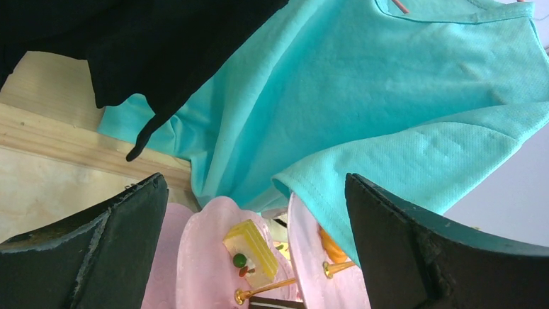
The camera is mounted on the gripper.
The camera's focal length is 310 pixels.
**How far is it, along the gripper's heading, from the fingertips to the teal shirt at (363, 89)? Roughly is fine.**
0.15m

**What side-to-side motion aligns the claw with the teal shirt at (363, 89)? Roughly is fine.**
Right 0.11m

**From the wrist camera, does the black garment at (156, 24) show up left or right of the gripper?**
Left

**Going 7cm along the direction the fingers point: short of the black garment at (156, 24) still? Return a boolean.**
True

